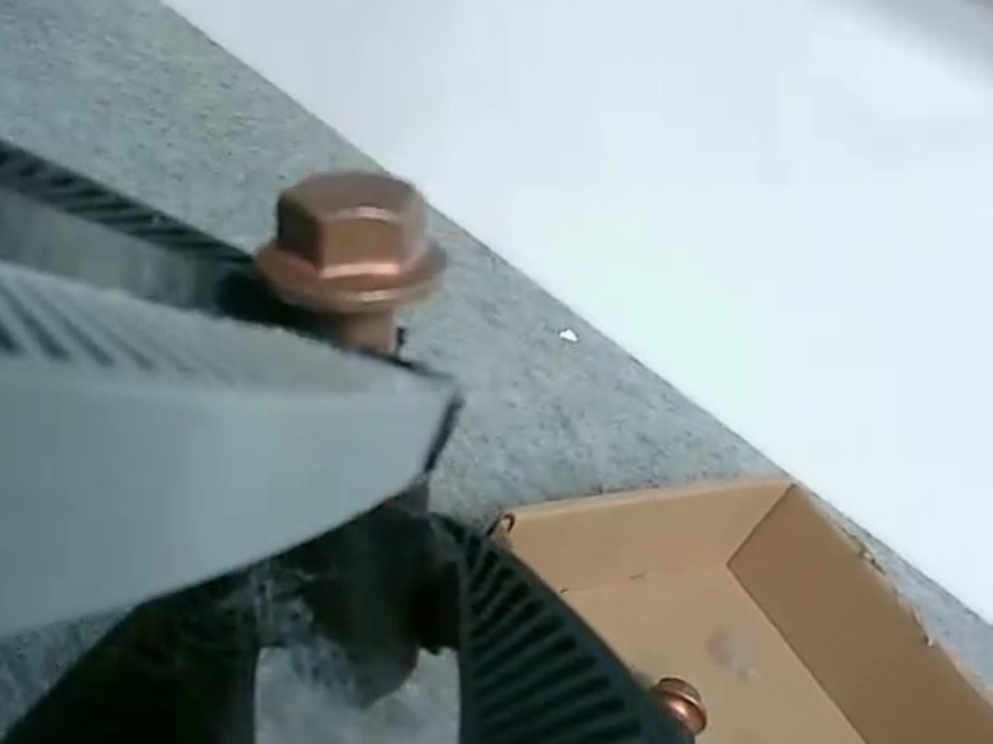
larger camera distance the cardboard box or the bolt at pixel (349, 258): the cardboard box
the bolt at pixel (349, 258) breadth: 1.9 centimetres
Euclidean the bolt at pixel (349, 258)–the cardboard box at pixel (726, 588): 30.6 centimetres
